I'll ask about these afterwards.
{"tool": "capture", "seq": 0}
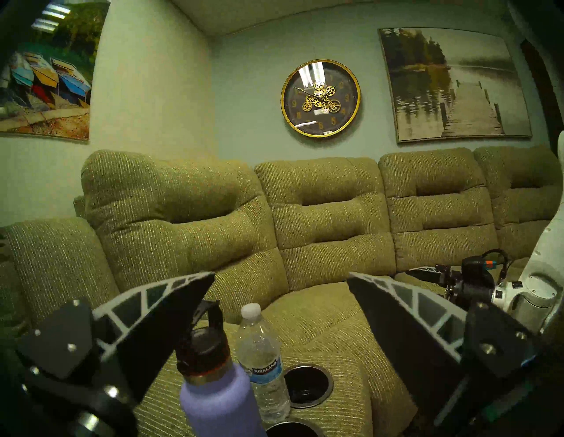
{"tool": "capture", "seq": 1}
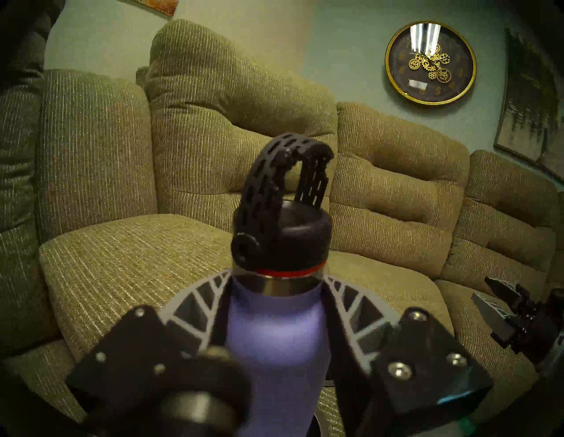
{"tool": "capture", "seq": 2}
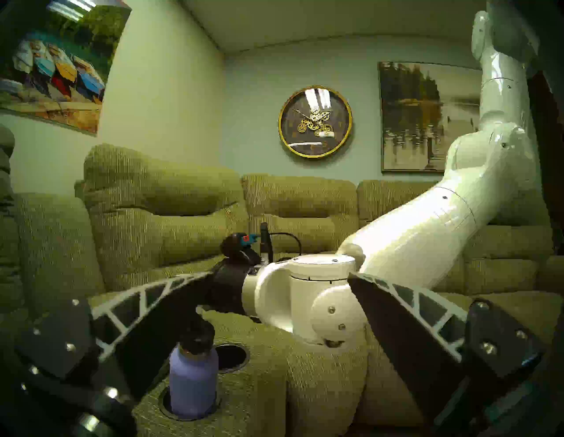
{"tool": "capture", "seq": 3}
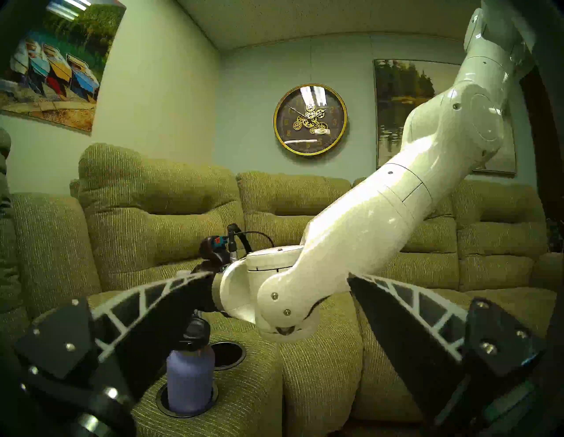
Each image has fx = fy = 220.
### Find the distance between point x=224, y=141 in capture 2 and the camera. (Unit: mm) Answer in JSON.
{"result_mm": 1973}

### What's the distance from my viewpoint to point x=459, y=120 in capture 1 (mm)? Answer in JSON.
{"result_mm": 1154}

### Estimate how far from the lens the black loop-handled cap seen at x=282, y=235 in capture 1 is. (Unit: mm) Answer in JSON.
{"result_mm": 88}

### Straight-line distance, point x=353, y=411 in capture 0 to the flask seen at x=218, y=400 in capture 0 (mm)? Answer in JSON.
{"result_mm": 258}

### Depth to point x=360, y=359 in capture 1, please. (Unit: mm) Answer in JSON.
{"result_mm": 63}

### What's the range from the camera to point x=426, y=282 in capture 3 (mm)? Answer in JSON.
{"result_mm": 1059}

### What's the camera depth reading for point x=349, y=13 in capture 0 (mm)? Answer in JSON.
{"result_mm": 1399}

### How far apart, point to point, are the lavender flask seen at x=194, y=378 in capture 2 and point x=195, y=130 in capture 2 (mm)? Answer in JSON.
{"result_mm": 1779}

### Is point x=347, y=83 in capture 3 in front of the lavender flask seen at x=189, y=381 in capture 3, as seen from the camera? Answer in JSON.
{"result": false}

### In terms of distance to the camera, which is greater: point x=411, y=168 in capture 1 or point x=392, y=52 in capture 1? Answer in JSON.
{"result": "point x=392, y=52 in capture 1"}

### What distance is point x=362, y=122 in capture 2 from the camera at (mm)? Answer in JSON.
{"result_mm": 1624}

